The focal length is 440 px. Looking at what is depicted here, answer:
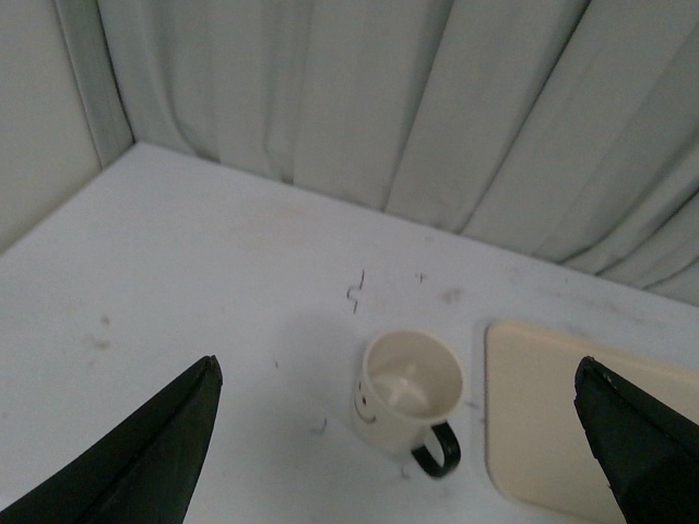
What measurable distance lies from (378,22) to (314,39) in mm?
72

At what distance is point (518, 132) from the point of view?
1.608 ft

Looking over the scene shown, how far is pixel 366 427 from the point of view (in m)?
0.393

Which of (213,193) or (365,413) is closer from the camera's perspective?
(365,413)

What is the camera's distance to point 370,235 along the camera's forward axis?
609 millimetres

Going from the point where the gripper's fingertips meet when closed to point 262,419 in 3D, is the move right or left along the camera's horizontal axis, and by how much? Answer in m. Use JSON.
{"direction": "left", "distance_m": 0.090}

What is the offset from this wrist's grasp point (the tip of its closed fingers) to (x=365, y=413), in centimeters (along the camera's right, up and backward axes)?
(0.5, -10.6, -28.0)

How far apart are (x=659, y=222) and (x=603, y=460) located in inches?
22.52

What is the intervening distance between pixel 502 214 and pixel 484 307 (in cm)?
13.0

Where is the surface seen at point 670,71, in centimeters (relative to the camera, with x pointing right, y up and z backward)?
(30.6, 18.8, -41.3)

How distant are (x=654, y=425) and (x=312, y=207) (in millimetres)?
570

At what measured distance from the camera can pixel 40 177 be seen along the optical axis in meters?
0.508

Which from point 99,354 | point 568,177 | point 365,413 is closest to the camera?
point 365,413

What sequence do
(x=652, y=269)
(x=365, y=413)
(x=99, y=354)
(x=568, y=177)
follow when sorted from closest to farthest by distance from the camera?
(x=365, y=413)
(x=99, y=354)
(x=568, y=177)
(x=652, y=269)

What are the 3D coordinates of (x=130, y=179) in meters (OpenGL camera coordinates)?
(-0.303, 0.122, -0.599)

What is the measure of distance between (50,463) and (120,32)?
46.7 cm

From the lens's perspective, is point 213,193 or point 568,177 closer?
point 568,177

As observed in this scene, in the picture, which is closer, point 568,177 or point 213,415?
point 213,415

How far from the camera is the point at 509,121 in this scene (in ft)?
1.571

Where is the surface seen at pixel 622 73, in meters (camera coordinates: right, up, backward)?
(0.262, 0.187, -0.415)

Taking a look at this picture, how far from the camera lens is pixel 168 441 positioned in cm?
7.7

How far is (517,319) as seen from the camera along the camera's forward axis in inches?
21.78

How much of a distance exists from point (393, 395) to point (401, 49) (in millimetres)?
359

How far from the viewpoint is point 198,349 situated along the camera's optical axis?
0.444 meters

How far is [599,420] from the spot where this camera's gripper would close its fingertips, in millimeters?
46

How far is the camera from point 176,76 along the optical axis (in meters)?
0.551

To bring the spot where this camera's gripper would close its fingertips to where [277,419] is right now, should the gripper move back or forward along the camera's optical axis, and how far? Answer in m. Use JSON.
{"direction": "forward", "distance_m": 0.307}
